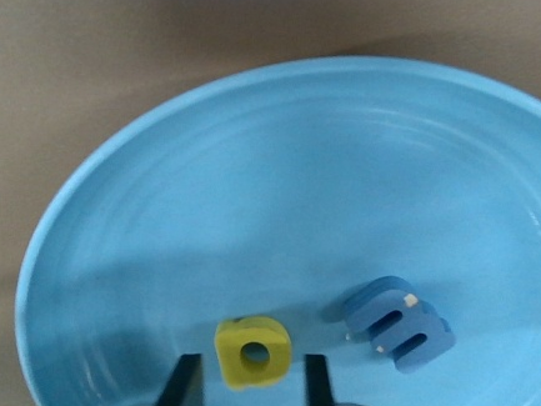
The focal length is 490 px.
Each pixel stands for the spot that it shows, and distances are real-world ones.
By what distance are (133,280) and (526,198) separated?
0.123 m

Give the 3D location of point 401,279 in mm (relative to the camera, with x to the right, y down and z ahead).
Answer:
(43, 25, 158)

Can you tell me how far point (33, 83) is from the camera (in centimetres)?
13.8

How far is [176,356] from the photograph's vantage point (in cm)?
17.2

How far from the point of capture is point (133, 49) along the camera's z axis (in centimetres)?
13.3

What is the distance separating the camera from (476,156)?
5.29 inches

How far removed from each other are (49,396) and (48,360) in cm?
1.4

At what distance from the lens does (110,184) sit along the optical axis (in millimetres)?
135

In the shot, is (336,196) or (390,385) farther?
(390,385)

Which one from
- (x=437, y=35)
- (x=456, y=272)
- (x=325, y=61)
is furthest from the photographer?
(x=456, y=272)

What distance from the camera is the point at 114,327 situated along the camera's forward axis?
0.162 m

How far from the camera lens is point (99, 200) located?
13.7 cm

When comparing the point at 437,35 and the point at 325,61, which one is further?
the point at 437,35

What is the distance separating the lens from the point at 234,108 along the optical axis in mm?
126

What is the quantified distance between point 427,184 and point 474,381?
0.083m

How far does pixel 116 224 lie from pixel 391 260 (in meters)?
0.086

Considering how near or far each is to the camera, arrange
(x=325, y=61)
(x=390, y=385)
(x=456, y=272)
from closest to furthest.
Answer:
(x=325, y=61), (x=456, y=272), (x=390, y=385)

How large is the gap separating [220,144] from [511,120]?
0.077 m

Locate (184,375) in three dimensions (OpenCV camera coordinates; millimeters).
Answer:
(-26, 52, 146)

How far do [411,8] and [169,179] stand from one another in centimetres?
8.2

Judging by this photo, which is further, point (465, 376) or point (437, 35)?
point (465, 376)

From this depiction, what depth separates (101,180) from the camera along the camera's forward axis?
13.1cm

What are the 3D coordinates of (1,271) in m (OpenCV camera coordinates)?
(-0.092, 0.024, 0.168)
